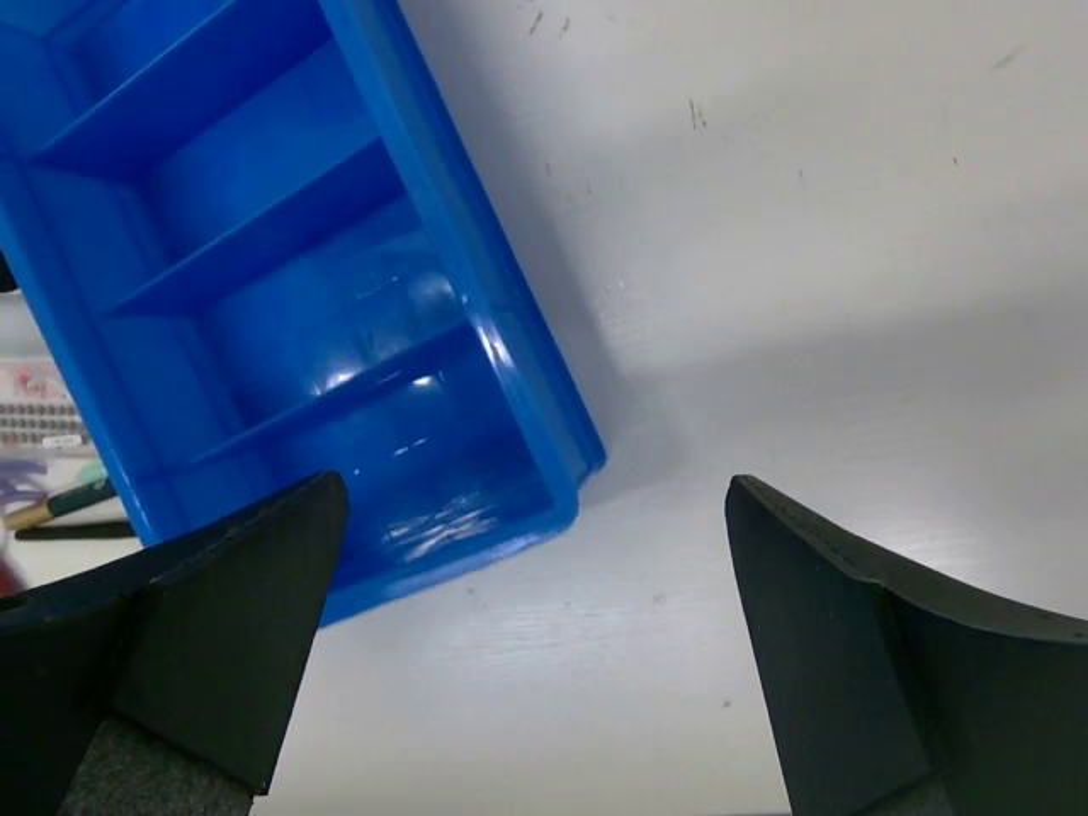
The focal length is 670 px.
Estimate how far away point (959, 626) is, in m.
0.06
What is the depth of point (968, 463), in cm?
28.4
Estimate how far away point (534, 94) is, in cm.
31.1
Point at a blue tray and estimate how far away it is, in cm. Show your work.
Position in the image: (255, 245)
Opposite edges: (62, 367), (475, 175)
Apparent size = √((475 − 62)² + (367 − 175)²) = 455 px
True size ≈ 20.5 cm
Depth = focal length × true size ÷ apparent size = 670 × 20.5 ÷ 455 = 30.2 cm
